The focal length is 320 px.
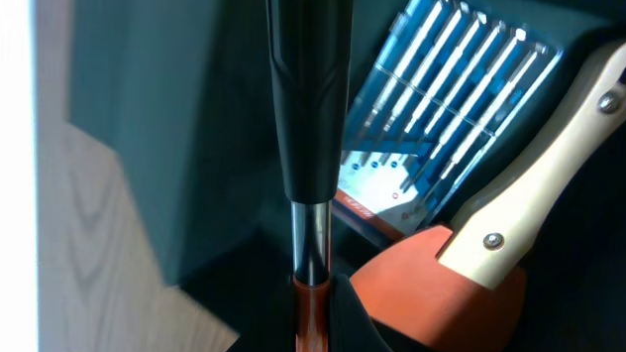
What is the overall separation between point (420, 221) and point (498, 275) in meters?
0.048

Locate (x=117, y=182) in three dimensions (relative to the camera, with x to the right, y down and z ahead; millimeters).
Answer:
(-190, 7, 312)

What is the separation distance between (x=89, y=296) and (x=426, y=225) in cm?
39.7

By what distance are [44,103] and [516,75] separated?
427 millimetres

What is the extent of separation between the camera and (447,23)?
161 mm

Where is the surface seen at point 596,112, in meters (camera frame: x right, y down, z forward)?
(0.121, -0.027, 0.134)

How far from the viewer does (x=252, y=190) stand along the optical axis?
240 mm

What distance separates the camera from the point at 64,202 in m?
0.360

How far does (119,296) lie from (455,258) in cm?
35.1

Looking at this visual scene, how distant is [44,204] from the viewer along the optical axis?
382mm

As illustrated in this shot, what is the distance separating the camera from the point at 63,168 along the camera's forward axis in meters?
0.348

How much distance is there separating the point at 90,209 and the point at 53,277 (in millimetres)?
146

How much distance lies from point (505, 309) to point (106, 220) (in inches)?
14.08

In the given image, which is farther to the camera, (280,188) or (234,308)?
(280,188)

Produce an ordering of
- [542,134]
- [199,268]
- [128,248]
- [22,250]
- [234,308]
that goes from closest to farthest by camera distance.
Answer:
1. [542,134]
2. [234,308]
3. [199,268]
4. [128,248]
5. [22,250]

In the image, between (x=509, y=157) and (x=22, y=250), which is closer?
(x=509, y=157)

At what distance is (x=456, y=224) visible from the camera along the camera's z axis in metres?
0.167

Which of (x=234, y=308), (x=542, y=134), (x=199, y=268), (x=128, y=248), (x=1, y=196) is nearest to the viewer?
(x=542, y=134)

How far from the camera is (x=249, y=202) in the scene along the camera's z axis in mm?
242

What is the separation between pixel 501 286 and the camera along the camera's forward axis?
0.167 meters

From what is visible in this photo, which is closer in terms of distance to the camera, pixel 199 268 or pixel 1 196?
pixel 199 268

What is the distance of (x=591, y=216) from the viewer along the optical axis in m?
0.152

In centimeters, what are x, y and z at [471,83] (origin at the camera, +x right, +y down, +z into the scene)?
(8.2, -4.7, 16.3)
